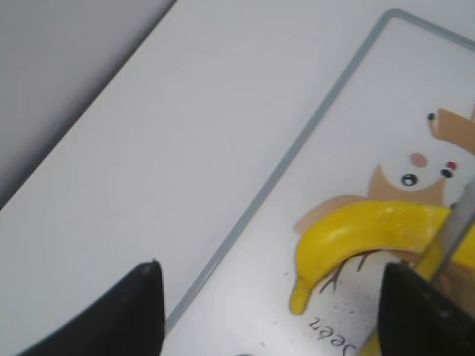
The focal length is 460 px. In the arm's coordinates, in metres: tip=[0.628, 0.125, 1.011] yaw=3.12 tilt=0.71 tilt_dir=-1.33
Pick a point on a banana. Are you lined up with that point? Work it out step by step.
Banana: at (358, 227)
Spot straight below the gripper: (331, 320)
Gap right in the image ≈ 0.023 m
Gap up in the image ≈ 0.060 m
Image right, in the arm's axes = (cos(yaw), sin(yaw)) = (cos(3.12), sin(3.12)) = (-1.000, 0.022)
Image up, in the arm's axes = (-sin(yaw), cos(yaw)) = (-0.022, -1.000)
Move = gap right · image right + gap up · image up = 0.023 · (-1.000, 0.022) + 0.060 · (-0.022, -1.000) = (-0.024, -0.059) m
Target = tip + move = (0.628, 0.125) + (-0.024, -0.059) = (0.604, 0.066) m
Length of the move = √((-0.024)² + (-0.059)²) = 0.064 m
Lined up (within 0.02 m)? 0.064 ≥ 0.02, so no
